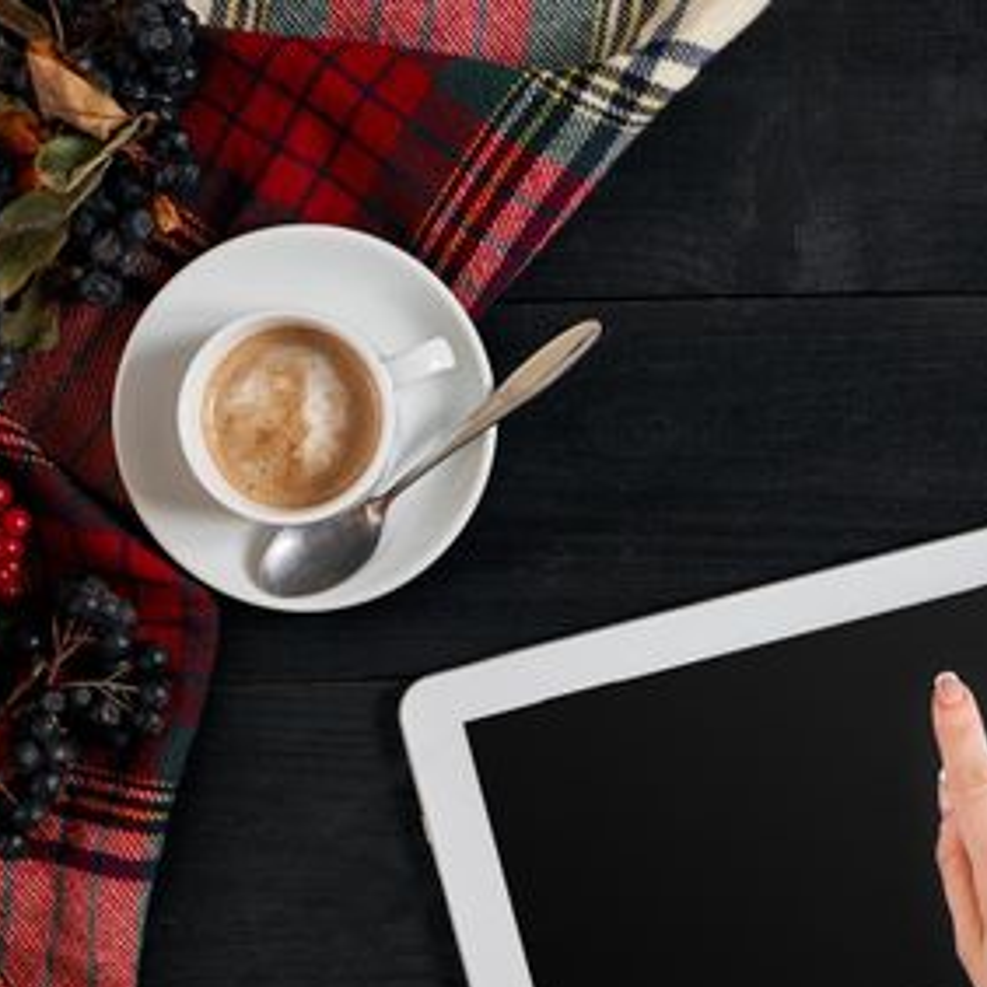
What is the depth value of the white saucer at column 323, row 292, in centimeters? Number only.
105

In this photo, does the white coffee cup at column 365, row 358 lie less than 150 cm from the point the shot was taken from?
Yes

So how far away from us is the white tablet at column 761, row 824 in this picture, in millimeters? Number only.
1085

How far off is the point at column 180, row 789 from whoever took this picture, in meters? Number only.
1.09

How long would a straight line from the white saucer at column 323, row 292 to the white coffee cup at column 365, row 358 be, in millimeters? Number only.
36

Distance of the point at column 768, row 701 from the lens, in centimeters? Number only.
108

